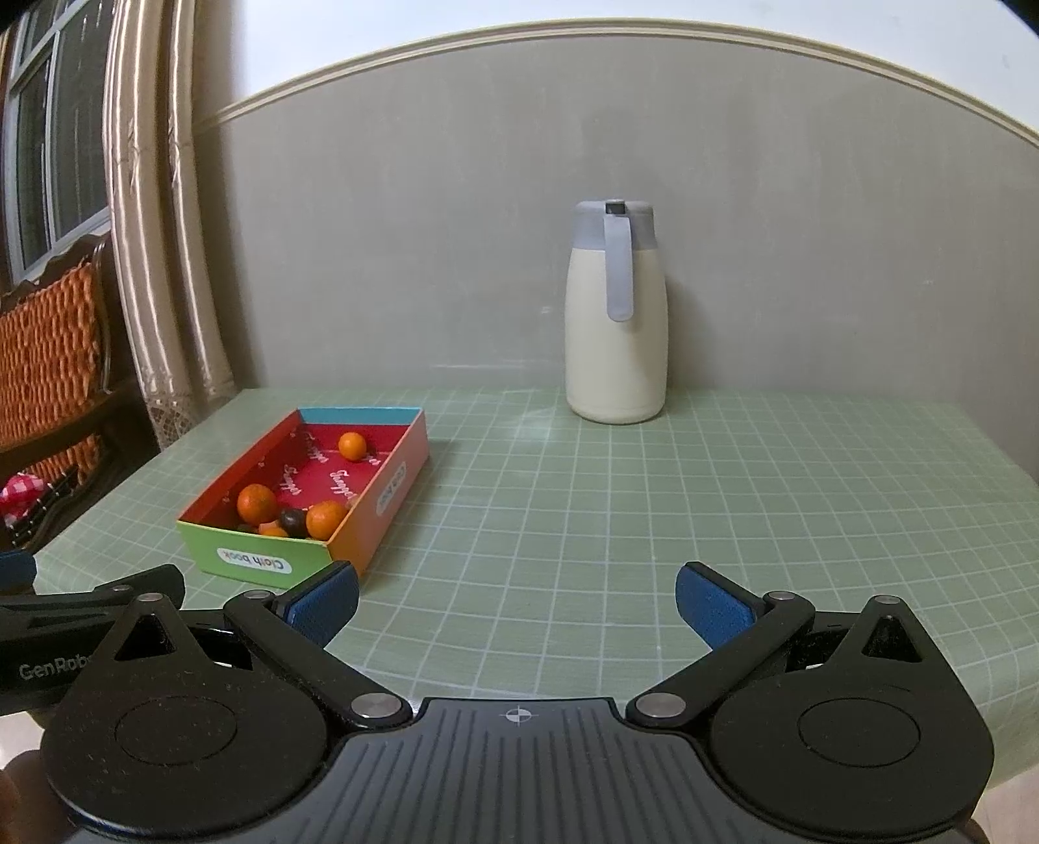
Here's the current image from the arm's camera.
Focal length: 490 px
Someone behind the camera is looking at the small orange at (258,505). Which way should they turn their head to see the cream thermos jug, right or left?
right

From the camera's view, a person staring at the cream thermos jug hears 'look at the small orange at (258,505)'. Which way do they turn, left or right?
left

